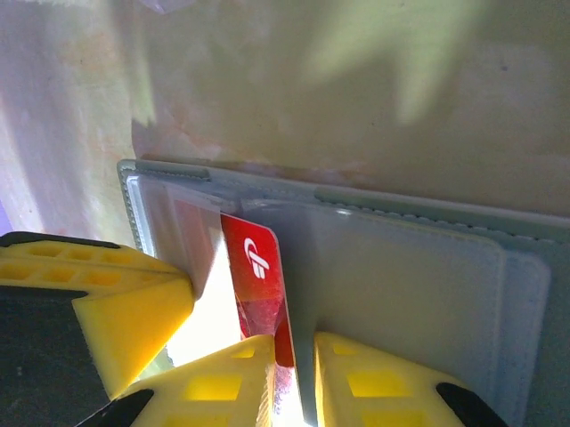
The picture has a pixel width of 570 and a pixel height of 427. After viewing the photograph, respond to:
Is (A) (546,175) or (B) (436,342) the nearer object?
(A) (546,175)

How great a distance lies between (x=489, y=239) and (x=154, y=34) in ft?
0.351

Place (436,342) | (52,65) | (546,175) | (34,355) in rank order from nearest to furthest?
(546,175)
(436,342)
(34,355)
(52,65)

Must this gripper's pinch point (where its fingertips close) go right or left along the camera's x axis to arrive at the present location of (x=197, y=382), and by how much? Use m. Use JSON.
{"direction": "left", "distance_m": 0.020}

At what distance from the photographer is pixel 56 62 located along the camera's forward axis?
6.57 inches

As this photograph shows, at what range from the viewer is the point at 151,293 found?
113mm

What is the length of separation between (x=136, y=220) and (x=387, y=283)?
114mm

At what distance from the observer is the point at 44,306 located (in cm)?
9.3

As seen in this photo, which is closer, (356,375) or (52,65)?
(356,375)

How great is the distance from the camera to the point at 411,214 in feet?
0.224

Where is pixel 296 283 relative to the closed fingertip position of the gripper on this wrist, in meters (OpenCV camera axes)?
(0.001, -0.018, 0.001)

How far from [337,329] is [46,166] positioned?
0.816ft

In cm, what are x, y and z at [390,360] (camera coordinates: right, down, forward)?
(2.2, 3.1, 7.3)

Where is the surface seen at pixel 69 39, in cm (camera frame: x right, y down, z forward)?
(-9.5, -7.6, 14.8)

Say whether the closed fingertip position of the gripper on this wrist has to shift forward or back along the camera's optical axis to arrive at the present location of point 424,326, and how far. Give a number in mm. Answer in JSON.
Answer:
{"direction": "back", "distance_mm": 20}

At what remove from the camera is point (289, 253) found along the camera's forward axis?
3.62 inches

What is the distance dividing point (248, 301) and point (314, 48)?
0.070 m

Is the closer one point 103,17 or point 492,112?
point 492,112

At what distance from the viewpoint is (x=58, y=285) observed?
4.03 inches

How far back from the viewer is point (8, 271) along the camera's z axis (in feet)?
0.343

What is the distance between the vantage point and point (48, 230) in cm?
31.7

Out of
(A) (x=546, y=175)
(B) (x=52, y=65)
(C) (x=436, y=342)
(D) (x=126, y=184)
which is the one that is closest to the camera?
(A) (x=546, y=175)

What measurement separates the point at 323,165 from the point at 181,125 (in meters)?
0.057

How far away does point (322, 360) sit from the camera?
7.4 cm

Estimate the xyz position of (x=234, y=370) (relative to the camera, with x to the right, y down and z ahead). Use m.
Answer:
(-0.011, 0.032, 0.071)

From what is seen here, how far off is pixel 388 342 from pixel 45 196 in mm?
298

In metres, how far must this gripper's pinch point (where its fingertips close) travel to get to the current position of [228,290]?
0.030
